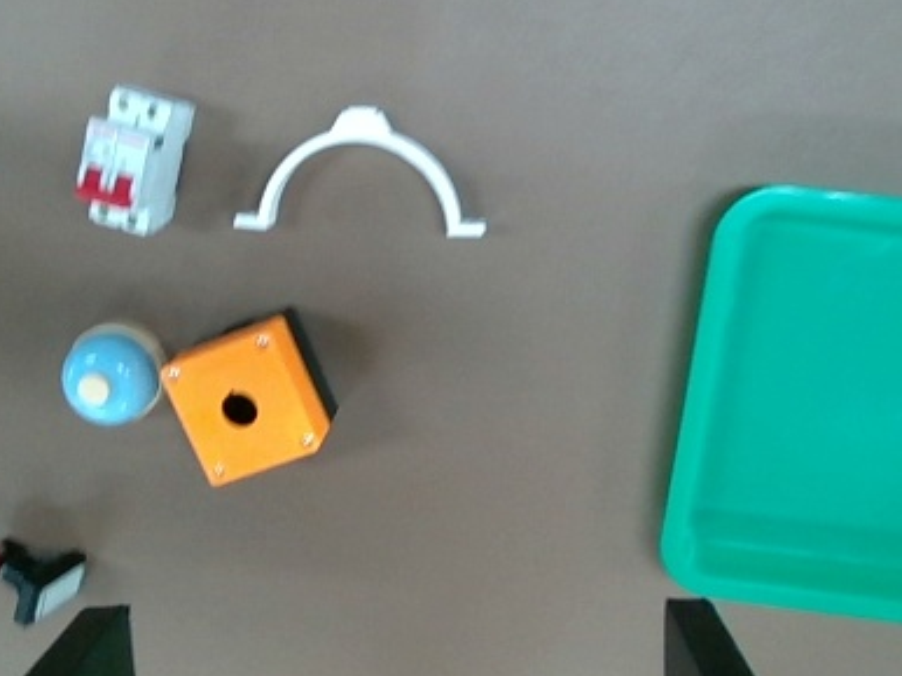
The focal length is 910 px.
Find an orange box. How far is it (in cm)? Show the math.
Pixel: (248, 391)
Opposite edges: (223, 335), (281, 465)
Apparent size = √((281 − 223)² + (465 − 335)²) = 142 px
Actual size ≈ 8.4 cm
Distance from the camera = focal length × actual size ÷ apparent size = 910 × 8.4 ÷ 142 = 53.8 cm
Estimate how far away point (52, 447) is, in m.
0.61
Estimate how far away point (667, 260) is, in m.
0.56
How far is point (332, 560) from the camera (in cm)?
61.8
